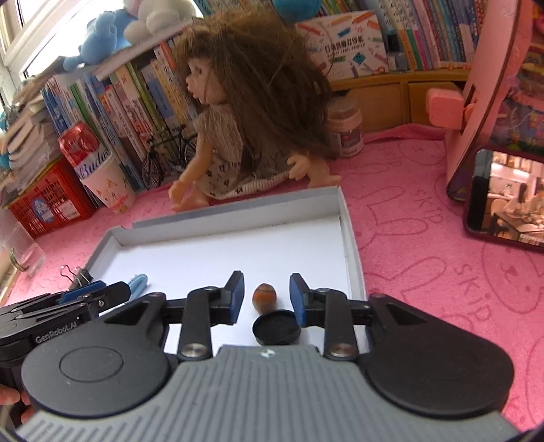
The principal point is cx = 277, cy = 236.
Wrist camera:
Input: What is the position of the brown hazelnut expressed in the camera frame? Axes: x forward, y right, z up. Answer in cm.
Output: 18.1, -0.3, -5.9
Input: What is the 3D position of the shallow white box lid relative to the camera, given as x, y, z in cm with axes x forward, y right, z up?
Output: 17.5, 6.0, -3.0
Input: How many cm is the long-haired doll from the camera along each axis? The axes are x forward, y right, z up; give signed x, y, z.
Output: 24.3, -2.5, 10.6
